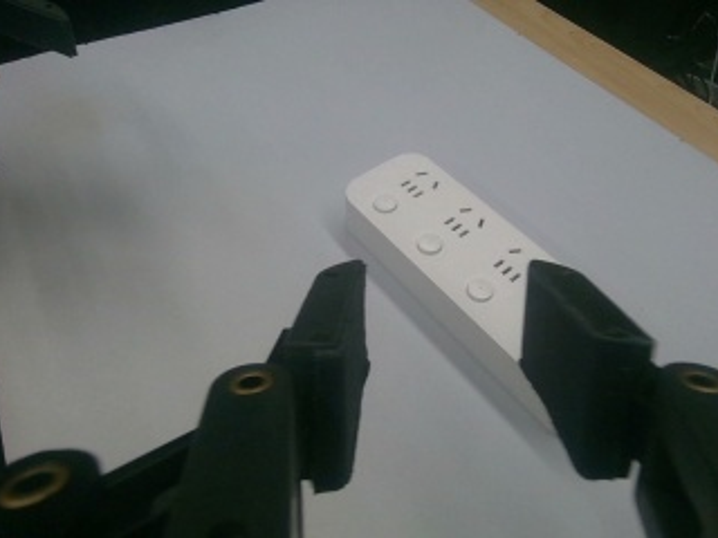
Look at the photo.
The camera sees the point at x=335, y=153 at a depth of 15.0 inches.
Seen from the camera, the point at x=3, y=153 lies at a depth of 15.2 inches.
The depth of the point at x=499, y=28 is 19.3 inches.
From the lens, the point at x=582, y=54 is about 18.5 inches away.
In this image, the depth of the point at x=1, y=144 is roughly 15.4 inches.
